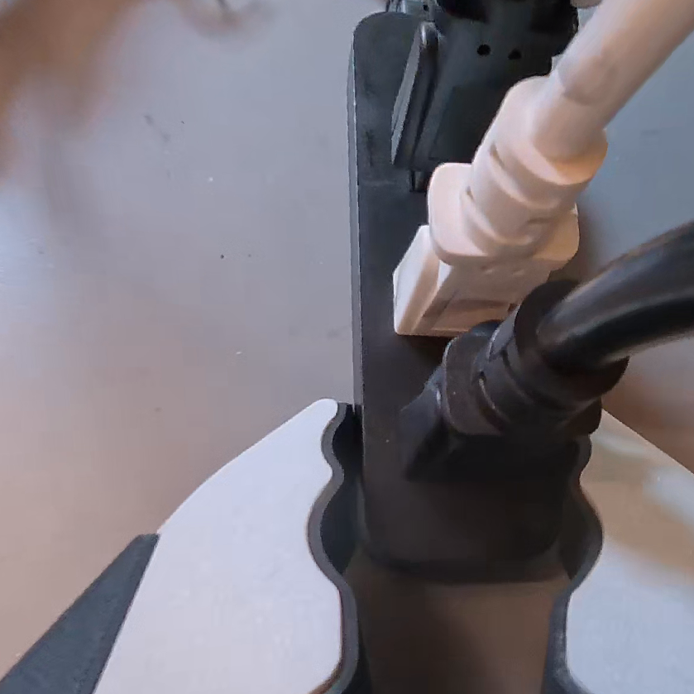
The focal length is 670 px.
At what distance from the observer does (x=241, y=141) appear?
0.173m

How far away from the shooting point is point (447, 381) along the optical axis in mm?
90

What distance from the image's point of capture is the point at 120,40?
180 millimetres

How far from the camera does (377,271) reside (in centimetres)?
13.5

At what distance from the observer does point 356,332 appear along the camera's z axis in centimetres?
14.4

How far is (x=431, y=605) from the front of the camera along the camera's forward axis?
133mm
